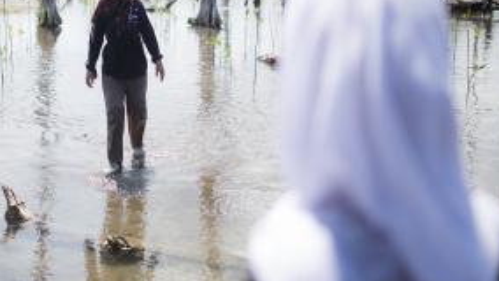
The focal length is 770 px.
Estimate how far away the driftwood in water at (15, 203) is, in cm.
610.2
